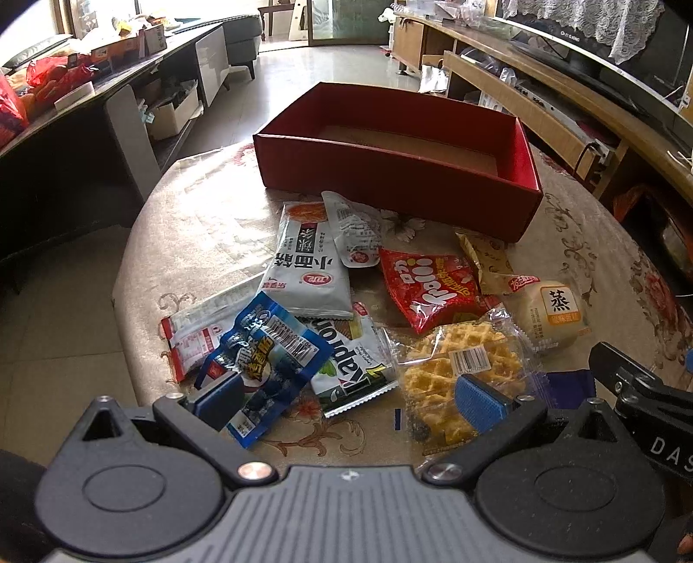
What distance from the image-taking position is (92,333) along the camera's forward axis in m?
0.52

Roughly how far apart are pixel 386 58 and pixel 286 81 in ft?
2.82

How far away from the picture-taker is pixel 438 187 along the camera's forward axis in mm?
275

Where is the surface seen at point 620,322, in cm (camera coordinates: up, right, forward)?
(-2.2, 27.9, 24.6)

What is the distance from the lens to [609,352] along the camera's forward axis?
119 millimetres

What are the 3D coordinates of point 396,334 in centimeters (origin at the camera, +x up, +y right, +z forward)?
(-2.4, 3.4, 22.8)

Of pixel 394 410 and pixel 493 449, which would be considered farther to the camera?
pixel 394 410

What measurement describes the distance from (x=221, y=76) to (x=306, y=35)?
162.4 cm

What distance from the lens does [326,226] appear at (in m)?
0.27

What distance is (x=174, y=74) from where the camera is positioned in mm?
764

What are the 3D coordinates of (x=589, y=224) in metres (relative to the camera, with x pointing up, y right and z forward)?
(0.097, 0.308, 0.321)

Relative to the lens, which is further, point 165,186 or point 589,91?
point 589,91

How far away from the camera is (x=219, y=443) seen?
0.224ft

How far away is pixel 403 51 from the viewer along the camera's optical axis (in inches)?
48.48

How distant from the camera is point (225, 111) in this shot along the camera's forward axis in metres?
1.14

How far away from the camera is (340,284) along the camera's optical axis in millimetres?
237

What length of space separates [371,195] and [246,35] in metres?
1.63

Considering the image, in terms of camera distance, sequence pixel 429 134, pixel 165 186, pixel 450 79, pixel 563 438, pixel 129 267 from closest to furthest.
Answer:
1. pixel 563 438
2. pixel 129 267
3. pixel 165 186
4. pixel 429 134
5. pixel 450 79

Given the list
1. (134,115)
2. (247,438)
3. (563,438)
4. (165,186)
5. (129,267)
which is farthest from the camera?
(134,115)

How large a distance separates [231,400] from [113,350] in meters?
0.57

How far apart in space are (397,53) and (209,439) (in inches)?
72.65

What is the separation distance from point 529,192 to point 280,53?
249.5 cm

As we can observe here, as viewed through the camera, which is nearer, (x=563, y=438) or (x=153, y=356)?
(x=563, y=438)
